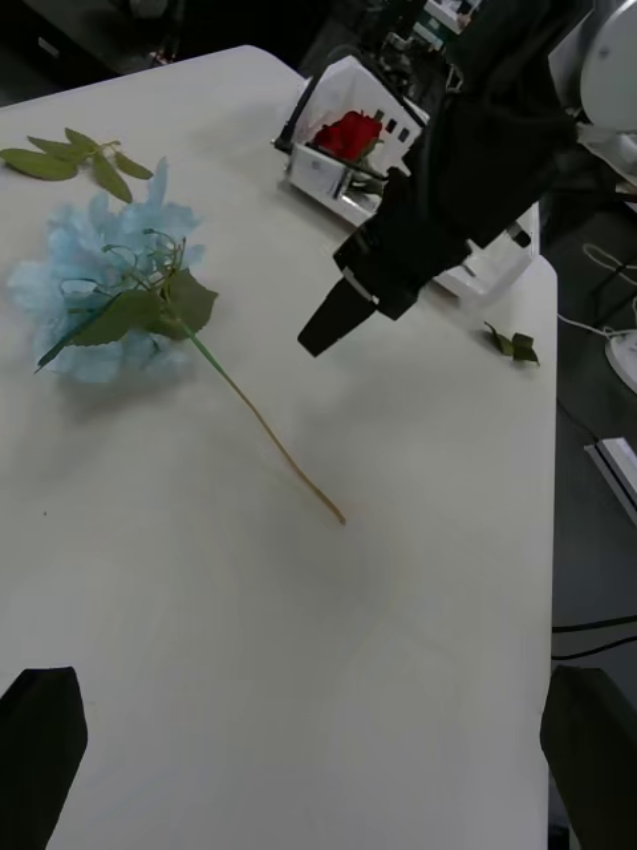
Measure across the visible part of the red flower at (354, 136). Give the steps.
Physical size ≈ 7.6 cm
Opposite edges: (331, 123), (374, 147)
Size in the image = √((374 − 331)² + (147 − 123)²) = 49 px
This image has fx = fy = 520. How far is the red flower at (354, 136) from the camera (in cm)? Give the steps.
Depth = focal length × physical size / size in the image = 520 × 7.6 / 49 = 80.7 cm
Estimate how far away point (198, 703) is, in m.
0.308
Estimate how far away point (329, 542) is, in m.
0.416
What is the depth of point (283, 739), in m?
0.318
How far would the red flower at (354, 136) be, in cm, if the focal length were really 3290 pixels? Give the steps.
Depth = focal length × physical size / size in the image = 3290 × 7.6 / 49 = 510.3 cm
